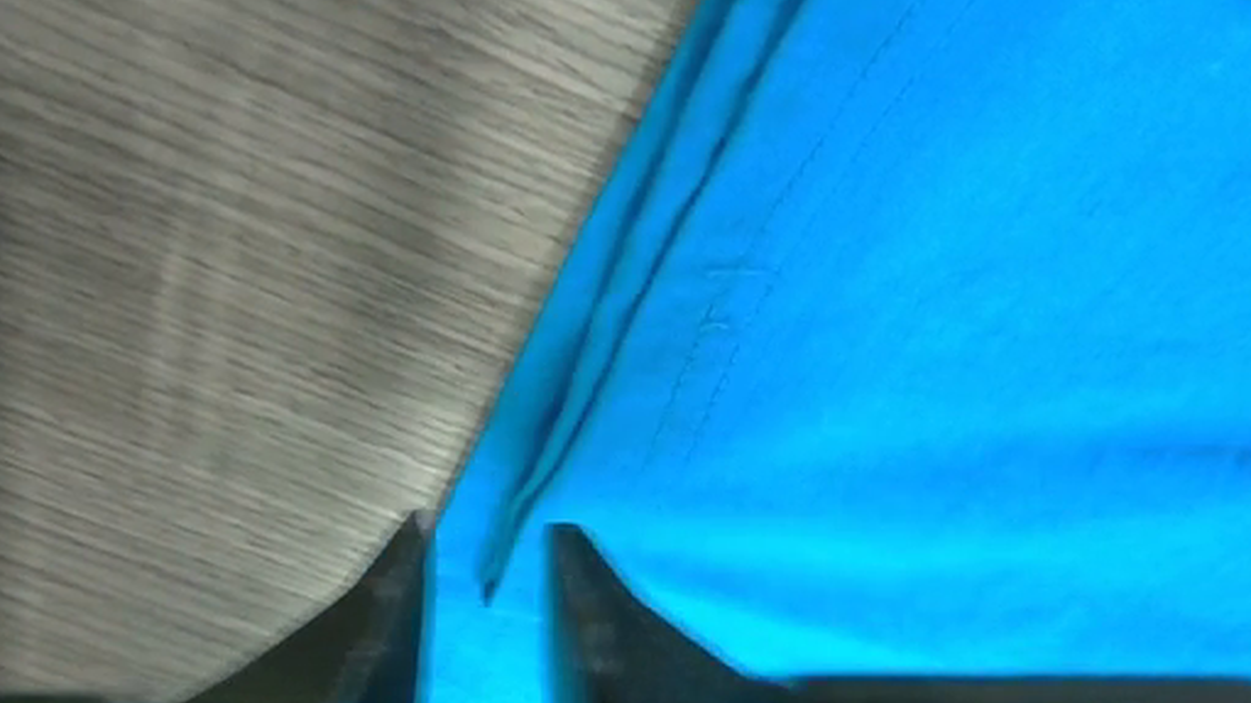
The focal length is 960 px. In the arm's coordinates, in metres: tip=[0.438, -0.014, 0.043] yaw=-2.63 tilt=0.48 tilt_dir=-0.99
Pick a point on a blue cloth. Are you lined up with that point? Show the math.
Blue cloth: pixel (902, 375)
Going straight down, the gripper lands at: (501, 460)
Offset right in the picture ≈ 0.069 m
Offset up in the picture ≈ 0.019 m
Picture right, in the arm's axes = (cos(yaw), sin(yaw)) = (cos(-2.63), sin(-2.63)) = (-0.872, -0.490)
Picture up, in the arm's axes = (-sin(yaw), cos(yaw)) = (0.490, -0.872)
Move = offset right × picture right + offset up × picture up = 0.069 × (-0.872, -0.490) + 0.019 × (0.490, -0.872) = (-0.051, -0.050) m
Goal = tip + move = (0.438, -0.014) + (-0.051, -0.050) = (0.387, -0.064) m
Length of the move = √((-0.051)² + (-0.050)²) = 0.071 m
Lined up (within 0.02 m)? 0.071 ≥ 0.02, so no
